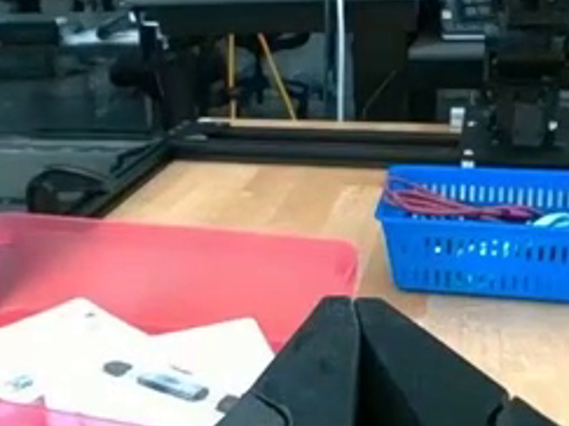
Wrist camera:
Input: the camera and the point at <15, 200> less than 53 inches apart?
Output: no
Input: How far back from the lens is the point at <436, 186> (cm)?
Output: It's roughly 58.5 centimeters from the lens.
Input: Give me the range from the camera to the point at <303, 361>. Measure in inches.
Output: Roughly 3.2 inches.
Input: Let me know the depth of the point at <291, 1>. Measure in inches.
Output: I'd say 41.9 inches.
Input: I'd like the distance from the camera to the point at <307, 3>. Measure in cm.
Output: The point at <307, 3> sits about 105.9 centimeters away.
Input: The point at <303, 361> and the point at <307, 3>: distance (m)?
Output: That's roughly 1.026 meters.
